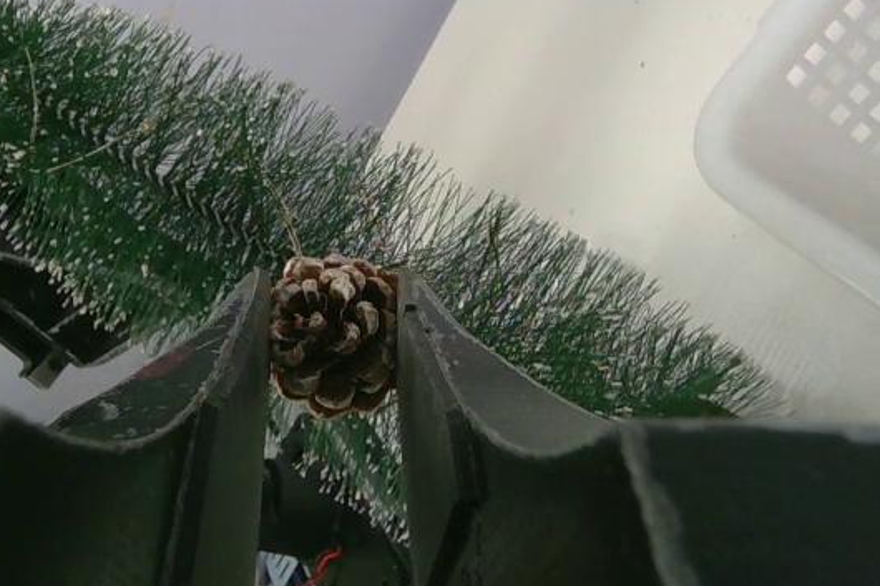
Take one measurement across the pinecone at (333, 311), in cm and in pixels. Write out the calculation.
True span ≈ 3.6 cm
Edges: (331, 415), (335, 254)
Span in the image = sqrt((335 - 331)^2 + (415 - 254)^2) = 161 px
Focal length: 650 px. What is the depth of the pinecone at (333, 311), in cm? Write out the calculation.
Distance from the camera = focal length * true span / span in the image = 650 * 3.6 / 161 = 14.5 cm
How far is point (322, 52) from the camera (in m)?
0.722
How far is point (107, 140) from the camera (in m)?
0.198
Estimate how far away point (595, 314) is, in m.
0.207
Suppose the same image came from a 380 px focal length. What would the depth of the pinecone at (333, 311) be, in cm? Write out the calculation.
Distance from the camera = focal length * true span / span in the image = 380 * 3.6 / 161 = 8.5 cm
